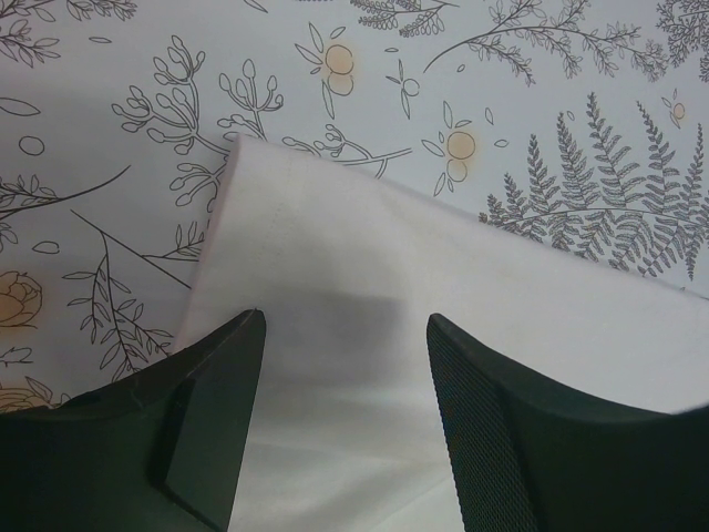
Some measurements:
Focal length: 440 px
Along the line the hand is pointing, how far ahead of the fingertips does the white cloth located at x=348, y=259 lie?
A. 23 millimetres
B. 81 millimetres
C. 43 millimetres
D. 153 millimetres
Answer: A. 23 millimetres
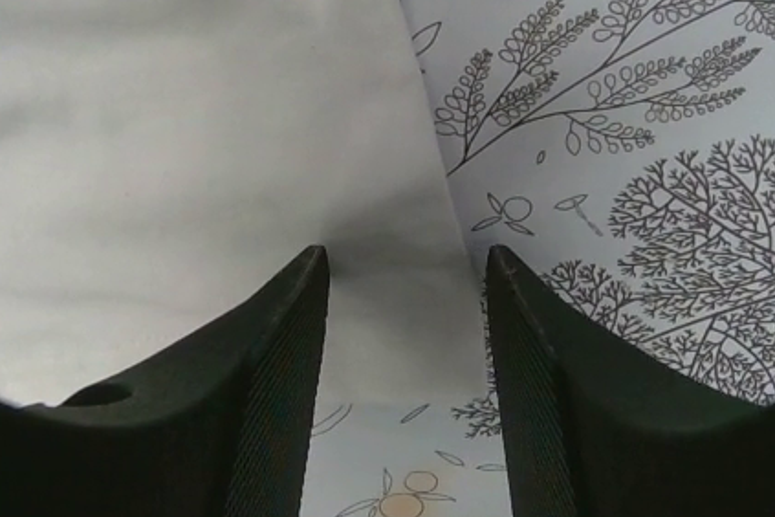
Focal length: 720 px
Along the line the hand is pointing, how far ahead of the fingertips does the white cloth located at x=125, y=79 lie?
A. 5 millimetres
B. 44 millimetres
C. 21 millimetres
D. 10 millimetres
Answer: C. 21 millimetres
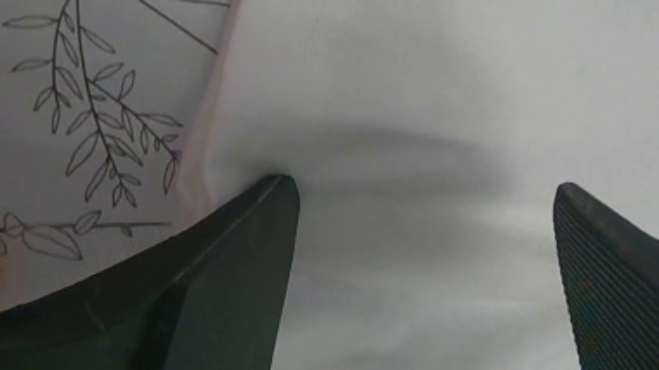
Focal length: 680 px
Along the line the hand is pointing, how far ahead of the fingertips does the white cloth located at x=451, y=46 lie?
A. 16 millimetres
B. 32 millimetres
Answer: B. 32 millimetres
